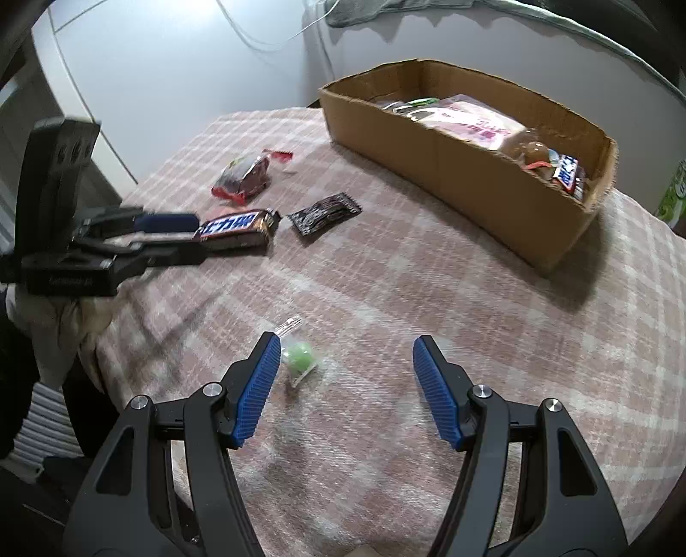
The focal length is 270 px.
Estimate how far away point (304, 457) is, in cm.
11.0
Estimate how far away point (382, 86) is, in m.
0.257
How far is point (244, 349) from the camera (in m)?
0.151
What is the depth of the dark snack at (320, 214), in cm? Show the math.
Actual span ~ 5.0 cm
Edge pixels: (294, 226), (354, 200)
Span in pixels = sqrt((354 - 294)**2 + (226 - 200)**2) = 65 px
Depth = focal length * actual span / span in pixels = 270 * 5.0 / 65 = 20.8 cm
